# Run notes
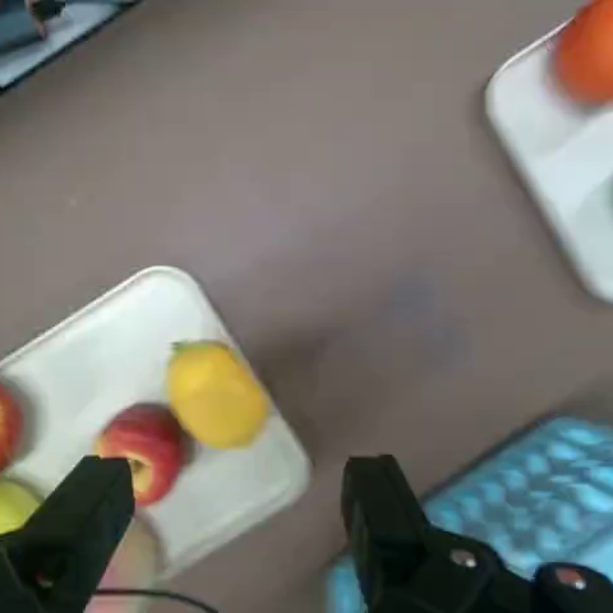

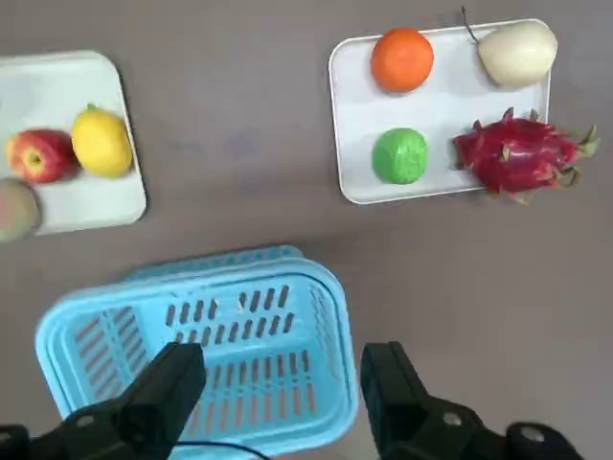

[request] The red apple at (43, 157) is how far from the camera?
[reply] About 43.5 centimetres
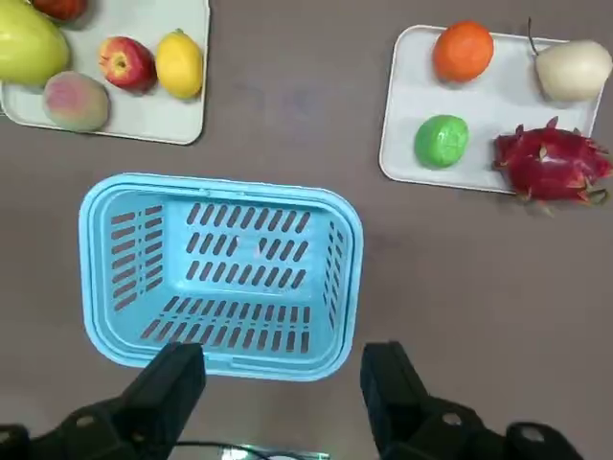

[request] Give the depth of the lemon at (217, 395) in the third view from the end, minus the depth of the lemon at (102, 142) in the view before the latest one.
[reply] -9.1 centimetres
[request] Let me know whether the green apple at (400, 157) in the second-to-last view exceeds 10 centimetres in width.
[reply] No
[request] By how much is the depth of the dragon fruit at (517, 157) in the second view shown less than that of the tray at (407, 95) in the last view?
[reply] 8.9 centimetres
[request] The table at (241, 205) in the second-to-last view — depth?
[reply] About 52.8 centimetres
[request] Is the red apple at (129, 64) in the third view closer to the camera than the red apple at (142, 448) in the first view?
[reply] No
